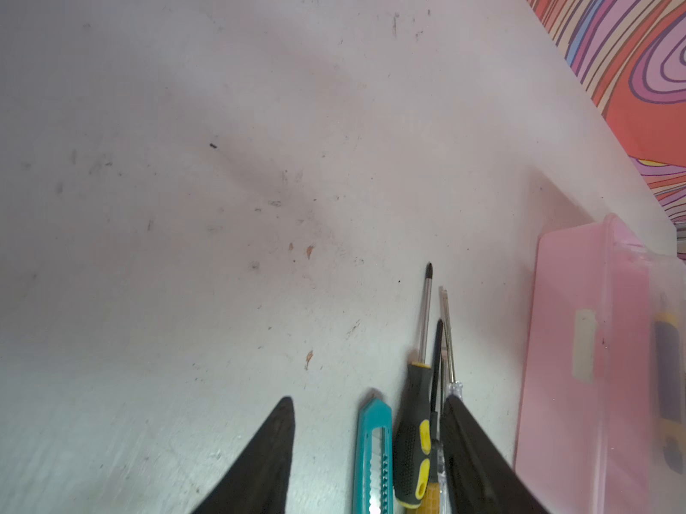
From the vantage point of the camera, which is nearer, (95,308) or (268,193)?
(95,308)

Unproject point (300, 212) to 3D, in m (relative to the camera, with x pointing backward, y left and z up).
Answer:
(-0.190, 0.027, 0.027)

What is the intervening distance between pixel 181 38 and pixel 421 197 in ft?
0.610

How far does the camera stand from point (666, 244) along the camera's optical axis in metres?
0.557

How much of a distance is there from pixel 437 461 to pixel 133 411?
0.641ft

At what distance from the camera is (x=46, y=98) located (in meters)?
0.140

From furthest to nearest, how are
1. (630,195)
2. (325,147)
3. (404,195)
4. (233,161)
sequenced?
(630,195)
(404,195)
(325,147)
(233,161)

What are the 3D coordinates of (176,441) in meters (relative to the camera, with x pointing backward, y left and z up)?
(-0.151, 0.082, -0.086)

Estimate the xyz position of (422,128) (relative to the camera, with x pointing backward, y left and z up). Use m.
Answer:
(-0.246, -0.071, 0.106)

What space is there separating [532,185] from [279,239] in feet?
1.009

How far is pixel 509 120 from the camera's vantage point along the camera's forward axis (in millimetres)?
312

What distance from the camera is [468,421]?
0.078 meters

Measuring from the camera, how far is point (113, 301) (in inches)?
5.70

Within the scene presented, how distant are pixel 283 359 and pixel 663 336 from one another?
0.377 meters

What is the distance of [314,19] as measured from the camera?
0.205 meters

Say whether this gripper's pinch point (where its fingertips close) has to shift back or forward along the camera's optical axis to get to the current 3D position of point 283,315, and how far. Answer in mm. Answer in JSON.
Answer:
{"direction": "forward", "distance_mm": 84}

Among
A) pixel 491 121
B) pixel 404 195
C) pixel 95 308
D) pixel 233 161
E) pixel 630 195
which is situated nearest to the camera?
pixel 95 308

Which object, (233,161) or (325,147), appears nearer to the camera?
(233,161)

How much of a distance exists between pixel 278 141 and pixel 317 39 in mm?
82

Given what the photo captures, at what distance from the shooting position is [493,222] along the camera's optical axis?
282mm

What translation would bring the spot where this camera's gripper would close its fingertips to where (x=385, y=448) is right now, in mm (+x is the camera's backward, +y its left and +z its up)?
(-97, -22, -70)

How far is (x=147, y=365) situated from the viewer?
149 millimetres

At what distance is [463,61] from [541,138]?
0.151 meters

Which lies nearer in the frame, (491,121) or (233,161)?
(233,161)

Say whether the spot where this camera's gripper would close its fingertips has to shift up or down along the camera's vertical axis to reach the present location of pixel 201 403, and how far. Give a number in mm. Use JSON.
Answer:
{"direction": "down", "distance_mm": 22}

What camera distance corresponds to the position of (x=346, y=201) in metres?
0.205

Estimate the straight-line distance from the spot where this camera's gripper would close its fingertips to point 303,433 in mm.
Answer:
103
